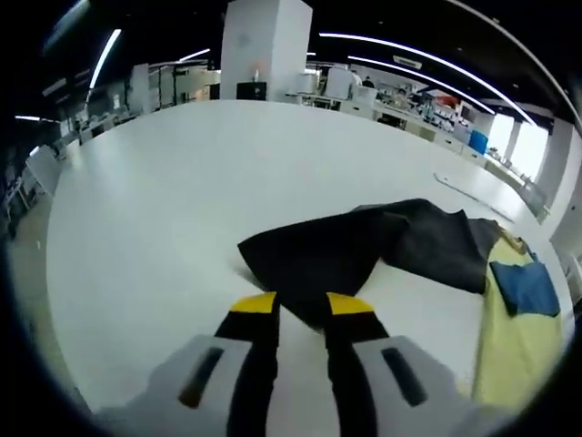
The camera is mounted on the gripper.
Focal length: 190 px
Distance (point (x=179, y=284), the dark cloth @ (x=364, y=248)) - 14.9 cm.
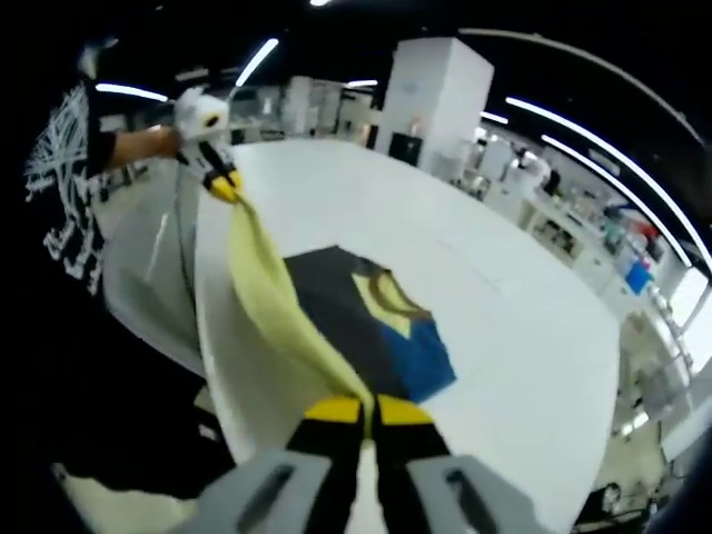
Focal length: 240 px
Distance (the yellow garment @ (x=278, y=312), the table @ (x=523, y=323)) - 46.8 cm.
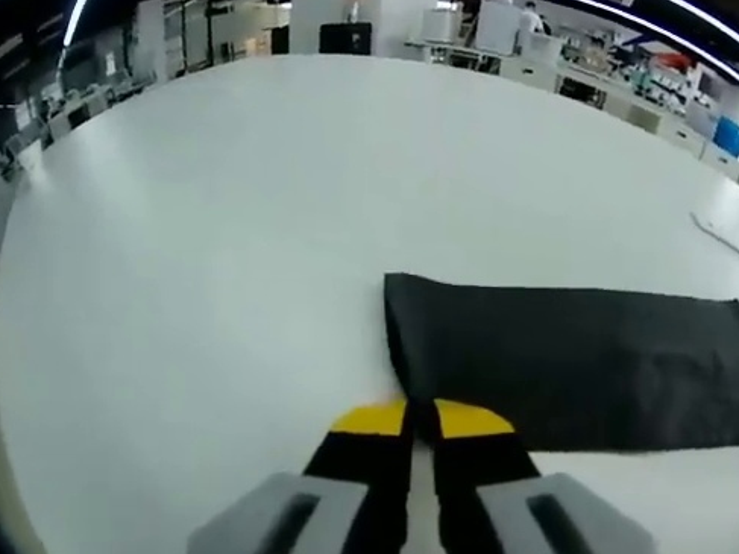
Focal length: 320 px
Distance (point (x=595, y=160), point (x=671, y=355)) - 33.0 cm.
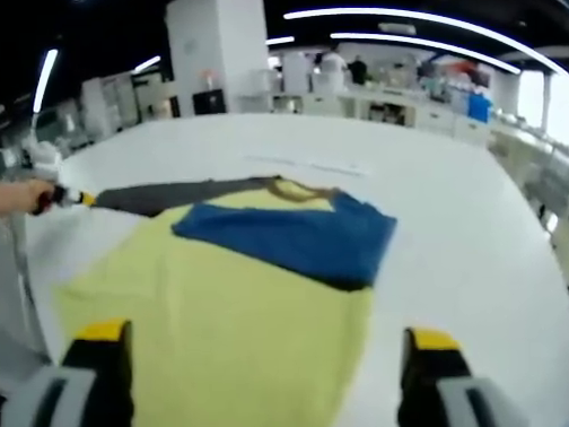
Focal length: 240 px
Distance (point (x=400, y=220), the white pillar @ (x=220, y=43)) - 317.2 cm.
